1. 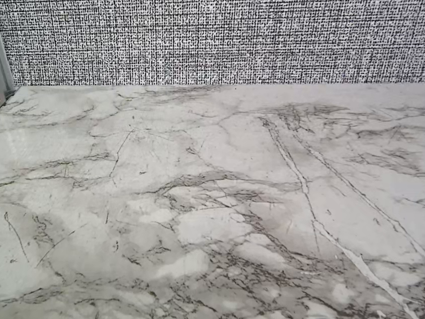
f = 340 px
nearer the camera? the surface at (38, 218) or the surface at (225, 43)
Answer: The surface at (38, 218)
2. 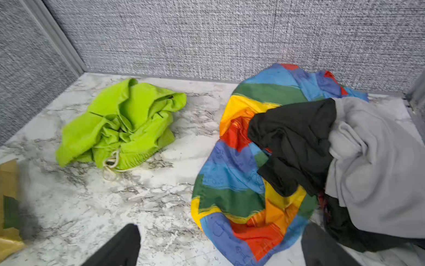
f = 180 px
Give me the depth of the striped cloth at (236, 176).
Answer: 37.6 centimeters
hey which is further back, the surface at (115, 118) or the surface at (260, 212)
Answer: The surface at (115, 118)
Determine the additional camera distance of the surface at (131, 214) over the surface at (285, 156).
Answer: 7.5 centimeters
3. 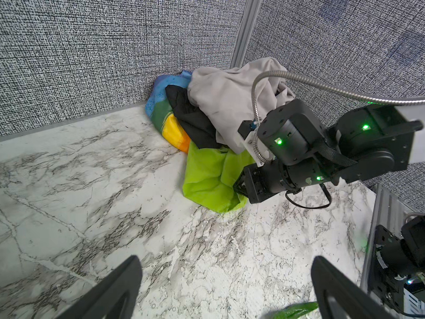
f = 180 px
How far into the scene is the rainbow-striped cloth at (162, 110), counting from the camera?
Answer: 49.2 centimeters
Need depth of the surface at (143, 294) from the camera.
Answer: 27.8 centimeters
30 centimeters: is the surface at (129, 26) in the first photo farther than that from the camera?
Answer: Yes
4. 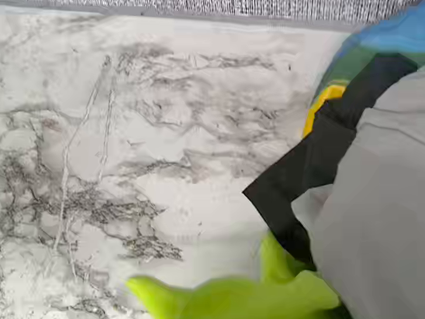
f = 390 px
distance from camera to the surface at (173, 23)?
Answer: 57.8 centimeters
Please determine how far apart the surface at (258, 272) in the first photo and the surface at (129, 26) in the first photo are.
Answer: 36.9 centimeters
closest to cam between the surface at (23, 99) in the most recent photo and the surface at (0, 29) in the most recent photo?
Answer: The surface at (23, 99) in the most recent photo
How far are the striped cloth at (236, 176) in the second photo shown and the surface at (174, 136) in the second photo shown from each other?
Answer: 21.1 centimeters
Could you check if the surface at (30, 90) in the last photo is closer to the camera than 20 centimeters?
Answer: No
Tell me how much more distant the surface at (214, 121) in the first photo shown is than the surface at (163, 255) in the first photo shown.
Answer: 14.8 centimeters
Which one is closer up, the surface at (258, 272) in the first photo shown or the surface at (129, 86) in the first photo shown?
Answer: The surface at (258, 272) in the first photo shown
